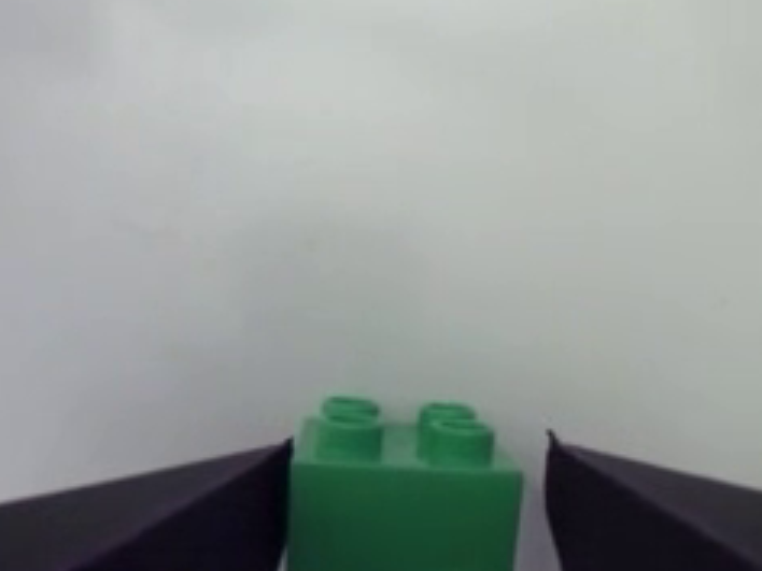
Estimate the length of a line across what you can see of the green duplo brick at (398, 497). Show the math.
Actual size: about 3.0 cm
Edge pixels: (288, 490), (517, 505)
Apparent size = sqrt((517 - 288)^2 + (505 - 490)^2) = 229 px
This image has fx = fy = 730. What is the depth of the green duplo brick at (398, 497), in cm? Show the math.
Distance = focal length * actual size / apparent size = 730 * 3.0 / 229 = 9.6 cm
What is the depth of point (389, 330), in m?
0.126
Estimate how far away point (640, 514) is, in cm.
7.2
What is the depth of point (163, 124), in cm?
12.3
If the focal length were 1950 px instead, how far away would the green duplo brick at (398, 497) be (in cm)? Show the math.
Distance = focal length * actual size / apparent size = 1950 * 3.0 / 229 = 25.5 cm
